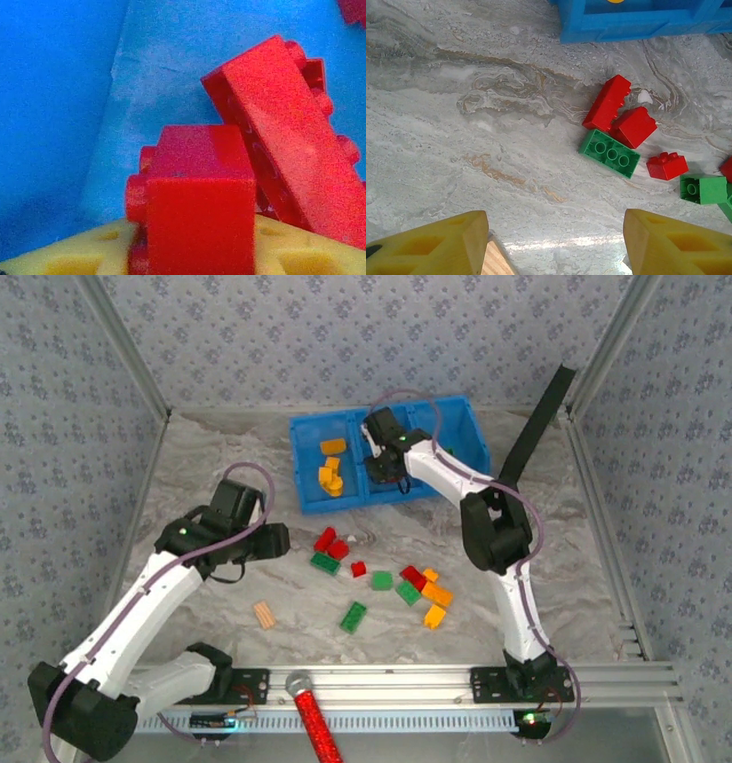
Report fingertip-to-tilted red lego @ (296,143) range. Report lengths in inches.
Around 1.4 inches, I'd say.
